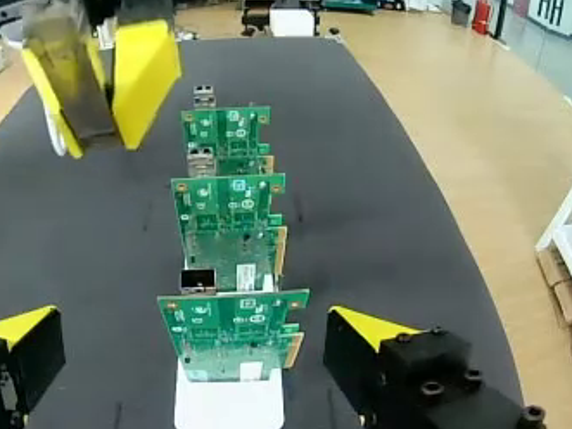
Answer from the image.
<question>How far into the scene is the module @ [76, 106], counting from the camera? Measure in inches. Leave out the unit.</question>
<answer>3</answer>
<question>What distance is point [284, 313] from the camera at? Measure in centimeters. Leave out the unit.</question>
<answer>17</answer>
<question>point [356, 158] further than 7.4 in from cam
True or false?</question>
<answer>True</answer>
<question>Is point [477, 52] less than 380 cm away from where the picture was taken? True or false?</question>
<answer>True</answer>
